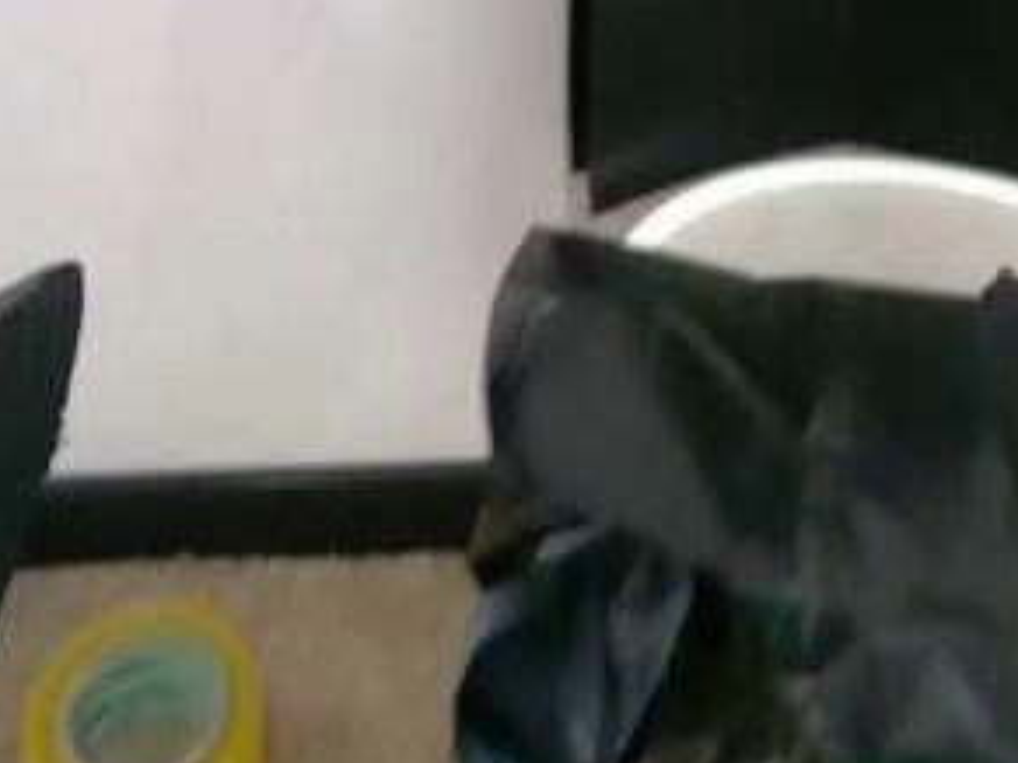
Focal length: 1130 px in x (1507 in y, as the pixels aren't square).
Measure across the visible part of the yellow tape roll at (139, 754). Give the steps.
Real span ≈ 12.0 cm
Opposite edges: (22, 754), (264, 754)
Span in pixels = 264 − 22 = 242 px
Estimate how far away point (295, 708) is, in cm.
63.9
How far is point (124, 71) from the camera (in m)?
0.601
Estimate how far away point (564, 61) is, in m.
0.614
